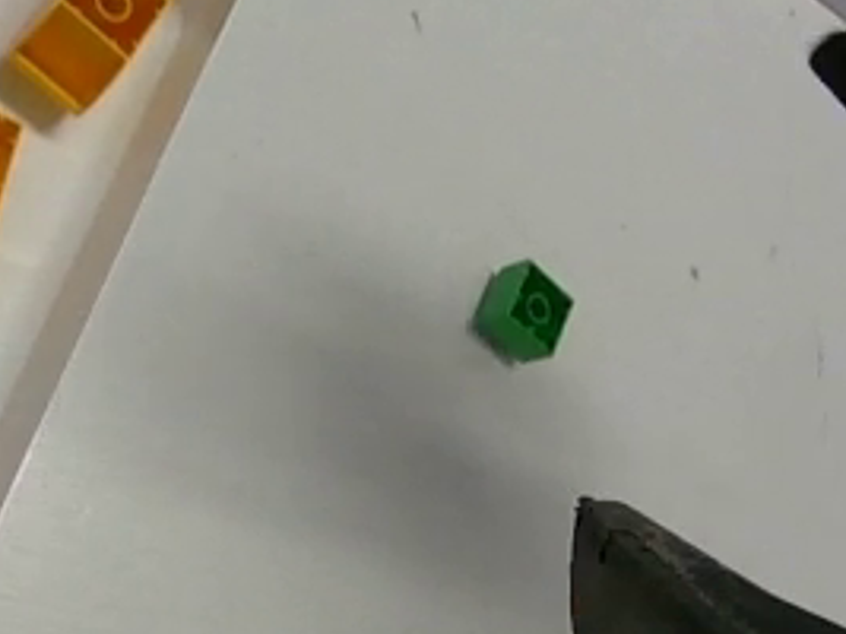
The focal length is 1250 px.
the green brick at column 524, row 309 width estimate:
1.7in
